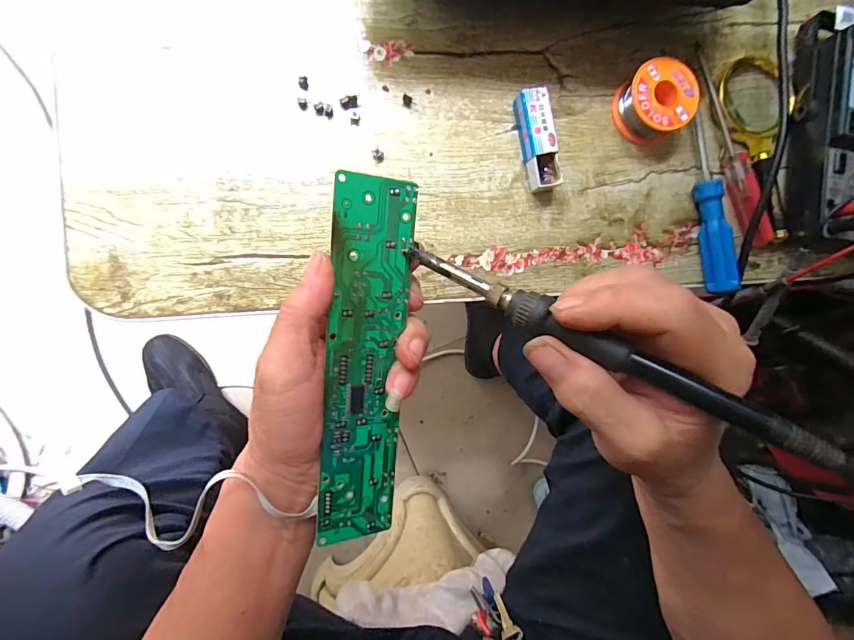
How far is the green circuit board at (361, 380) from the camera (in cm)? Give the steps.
Edge pixels: (375, 176), (357, 537)
Real size across the view ≈ 20.4 cm
Apparent size = √((375 − 357)² + (537 − 176)²) = 361 px
Focal length ≈ 420 px
Distance = focal length × real size ÷ apparent size = 420 × 20.4 ÷ 361 = 23.7 cm
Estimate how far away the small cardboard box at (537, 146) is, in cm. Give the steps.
Edge pixels: (528, 87), (547, 190)
Real size across the view ≈ 8.0 cm
Apparent size = √((547 − 528)² + (190 − 87)²) = 105 px
Distance = focal length × real size ÷ apparent size = 420 × 8.0 ÷ 105 = 32.0 cm
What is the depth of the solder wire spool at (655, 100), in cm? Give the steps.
Edge pixels: (612, 102), (700, 102)
Real size across the view ≈ 6.9 cm
Apparent size = 700 − 612 = 88 px
Distance = focal length × real size ÷ apparent size = 420 × 6.9 ÷ 88 = 32.9 cm
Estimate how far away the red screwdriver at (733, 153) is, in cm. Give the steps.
Edge pixels: (696, 45), (762, 246)
Real size across the view ≈ 17.3 cm
Apparent size = √((762 − 696)² + (246 − 45)²) = 212 px
Distance = focal length × real size ÷ apparent size = 420 × 17.3 ÷ 212 = 34.3 cm
